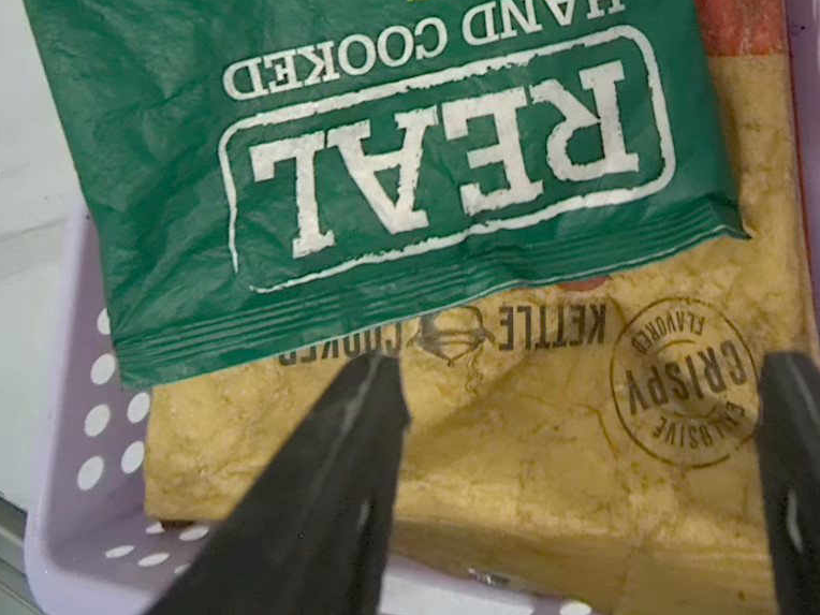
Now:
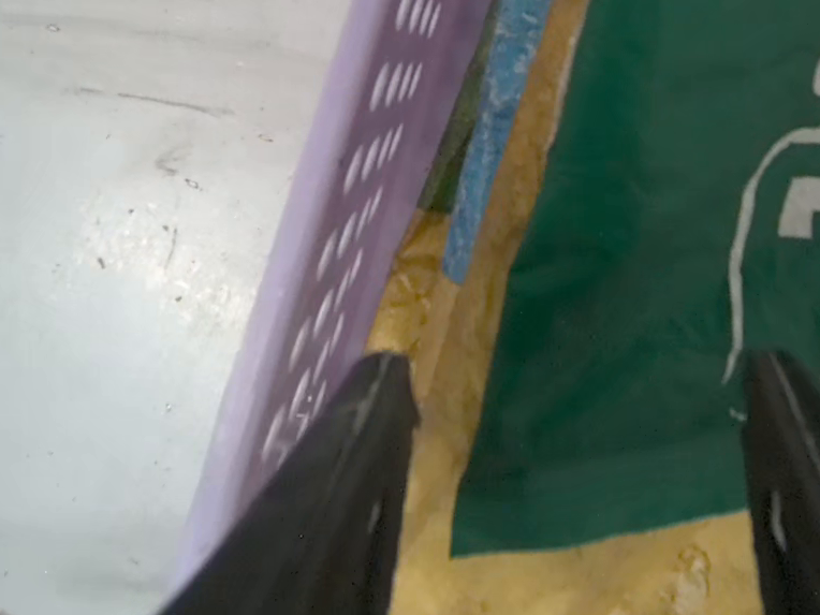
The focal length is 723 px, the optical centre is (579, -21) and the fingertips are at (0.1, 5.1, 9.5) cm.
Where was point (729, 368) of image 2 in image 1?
[235, 260]
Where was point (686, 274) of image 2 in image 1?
[200, 214]
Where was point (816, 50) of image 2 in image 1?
[222, 77]
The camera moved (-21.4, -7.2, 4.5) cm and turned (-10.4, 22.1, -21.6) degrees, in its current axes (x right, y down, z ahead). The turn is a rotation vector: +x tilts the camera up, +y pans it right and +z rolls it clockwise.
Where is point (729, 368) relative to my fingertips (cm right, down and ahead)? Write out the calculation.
Match in image 1: (235, 260)
Lens distortion: small
Corrected for the turn = (235, 260) rotated by (10.4, -22.1, 21.6) degrees = (-269, -60)
Disparity in x = -269 − 729 = -998 px
Pixels from centre = -269 − 579 = -848 px
Depth = (focal length × move right − pixels from centre × move ahead) ÷ disparity = (723 × (-21.4) − (-848) × 4.5) ÷ (-998) = (-15472.2 − (-3816)) ÷ (-998) = -11656.2 ÷ (-998) = 11.7 cm
Right of the camera ≈ 2.4 cm
Down from the camera ≈ 5.9 cm
From the fingertips = (right, down, depth) − fingertips = (2.4, 5.9, 11.7) − (0.1, 5.1, 9.5) = (2.3, 0.8, 2.2) cm
Would closing now pinch that exact spot? no
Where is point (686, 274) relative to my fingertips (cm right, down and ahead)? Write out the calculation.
Match in image 1: (200, 214)
Lens distortion: small
Corrected for the turn = (200, 214) rotated by (10.4, -22.1, 21.6) degrees = (-315, -134)
Disparity in x = -315 − 686 = -1001 px
Pixels from centre = -315 − 579 = -894 px
Depth = (focal length × move right − pixels from centre × move ahead) ÷ disparity = (723 × (-21.4) − (-894) × 4.5) ÷ (-1001) = (-15472.2 − (-4023)) ÷ (-1001) = -11449.2 ÷ (-1001) = 11.4 cm
Right of the camera ≈ 1.7 cm
Down from the camera ≈ 4.4 cm
From the fingertips = (right, down, depth) − fingertips = (1.7, 4.4, 11.4) − (0.1, 5.1, 9.5) = (1.6, -0.7, 1.9) cm
Would closing now pinch that exact spot? no
